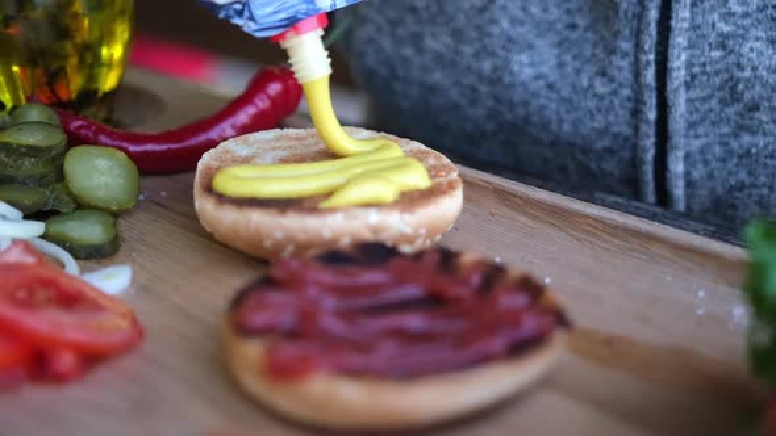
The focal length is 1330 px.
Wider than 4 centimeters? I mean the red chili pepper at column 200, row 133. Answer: Nope
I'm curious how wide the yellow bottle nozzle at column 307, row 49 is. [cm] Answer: 1.5 centimeters
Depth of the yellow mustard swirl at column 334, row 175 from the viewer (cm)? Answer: 49.2 centimeters
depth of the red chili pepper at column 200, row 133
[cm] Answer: 60.4 centimeters
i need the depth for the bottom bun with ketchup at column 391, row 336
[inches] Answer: 16.1 inches
